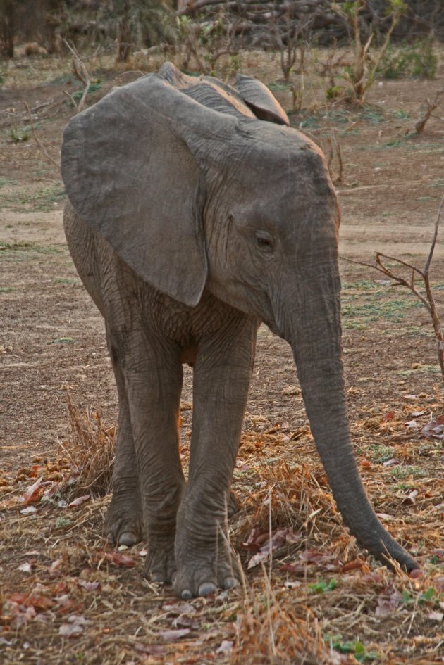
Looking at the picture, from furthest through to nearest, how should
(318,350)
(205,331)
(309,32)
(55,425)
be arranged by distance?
1. (309,32)
2. (55,425)
3. (205,331)
4. (318,350)

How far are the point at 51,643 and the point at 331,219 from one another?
200cm

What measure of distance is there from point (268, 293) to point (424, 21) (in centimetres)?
4177

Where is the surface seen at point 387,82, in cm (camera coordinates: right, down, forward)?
(314, -473, 3953)

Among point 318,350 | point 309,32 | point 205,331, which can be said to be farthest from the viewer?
point 309,32

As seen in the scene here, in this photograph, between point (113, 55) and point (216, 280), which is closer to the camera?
point (216, 280)

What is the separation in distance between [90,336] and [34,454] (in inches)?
208

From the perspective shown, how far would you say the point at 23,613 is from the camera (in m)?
8.34

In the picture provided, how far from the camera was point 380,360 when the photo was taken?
16703mm

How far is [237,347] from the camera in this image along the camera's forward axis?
905 centimetres

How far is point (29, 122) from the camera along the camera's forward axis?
37.2m

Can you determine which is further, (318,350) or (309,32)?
(309,32)

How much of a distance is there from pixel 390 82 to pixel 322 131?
7086mm

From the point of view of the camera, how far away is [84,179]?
8711 mm

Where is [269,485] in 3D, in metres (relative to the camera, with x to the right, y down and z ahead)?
(0.23, 0.75, 10.24)

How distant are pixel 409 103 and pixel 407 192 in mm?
8190

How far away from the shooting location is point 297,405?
14.8m

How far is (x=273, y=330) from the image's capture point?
25.9 feet

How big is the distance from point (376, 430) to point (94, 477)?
223cm

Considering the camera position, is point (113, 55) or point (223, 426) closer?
point (223, 426)

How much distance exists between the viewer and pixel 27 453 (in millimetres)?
13602

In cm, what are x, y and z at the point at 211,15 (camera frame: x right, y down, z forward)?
(-24, -705, 4647)

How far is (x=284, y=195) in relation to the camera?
24.5 feet
